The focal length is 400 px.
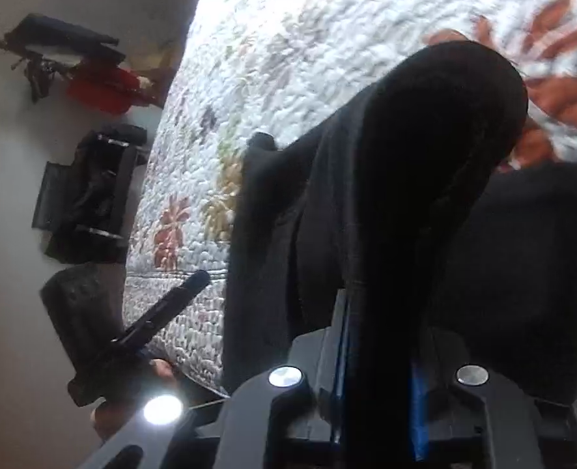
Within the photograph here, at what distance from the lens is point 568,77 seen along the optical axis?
161 millimetres

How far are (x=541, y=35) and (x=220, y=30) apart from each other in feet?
2.822

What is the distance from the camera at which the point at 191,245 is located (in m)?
0.628

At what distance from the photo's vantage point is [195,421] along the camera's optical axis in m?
0.076

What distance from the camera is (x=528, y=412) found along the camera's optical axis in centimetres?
6.2

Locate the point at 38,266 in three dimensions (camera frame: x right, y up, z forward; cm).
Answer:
(-156.0, -23.0, 211.4)

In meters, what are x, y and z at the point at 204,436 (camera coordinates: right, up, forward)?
(-0.019, -0.041, 0.073)

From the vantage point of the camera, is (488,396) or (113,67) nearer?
(488,396)

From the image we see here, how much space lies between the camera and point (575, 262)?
0.466 feet

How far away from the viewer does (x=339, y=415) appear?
0.076 meters

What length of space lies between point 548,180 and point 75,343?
1.181 feet

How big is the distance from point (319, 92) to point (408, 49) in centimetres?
12.5

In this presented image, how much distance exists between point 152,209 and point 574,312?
0.922 metres

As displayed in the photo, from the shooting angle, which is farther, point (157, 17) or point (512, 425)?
point (157, 17)

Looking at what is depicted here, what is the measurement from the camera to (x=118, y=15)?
2465 mm

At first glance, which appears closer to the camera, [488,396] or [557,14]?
[488,396]

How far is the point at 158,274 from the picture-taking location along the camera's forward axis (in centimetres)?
76.9
